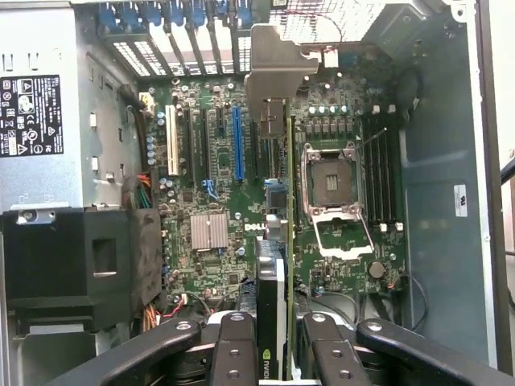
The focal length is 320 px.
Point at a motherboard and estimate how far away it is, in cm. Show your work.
Pixel: (220, 178)
Edges: (153, 189), (398, 171)
Apparent size = √((398 − 153)² + (189 − 171)²) = 246 px
Physical size ≈ 30.9 cm
Depth = focal length × physical size / apparent size = 320 × 30.9 / 246 = 40.2 cm
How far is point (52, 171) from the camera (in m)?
0.25
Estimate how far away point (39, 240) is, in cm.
24.9
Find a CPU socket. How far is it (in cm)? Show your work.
Pixel: (330, 172)
Edges: (303, 205), (361, 196)
Apparent size = √((361 − 303)² + (205 − 196)²) = 59 px
Physical size ≈ 7.5 cm
Depth = focal length × physical size / apparent size = 320 × 7.5 / 59 = 40.7 cm
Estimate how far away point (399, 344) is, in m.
0.09
